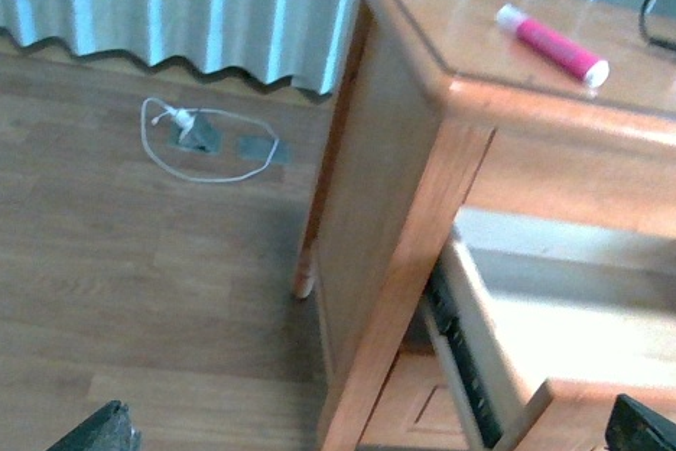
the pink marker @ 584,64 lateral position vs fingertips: 17.4 centimetres to the right
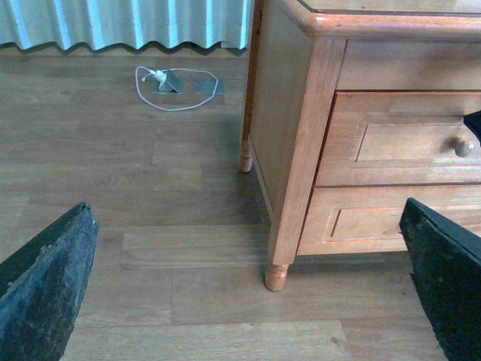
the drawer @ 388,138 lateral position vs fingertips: 22.8 centimetres to the right
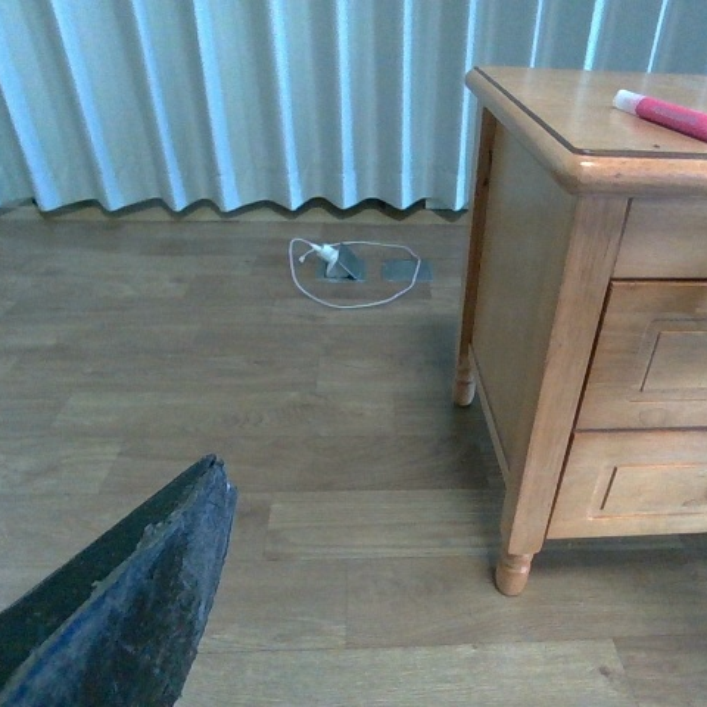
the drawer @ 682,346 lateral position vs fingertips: 21.4 centimetres to the right
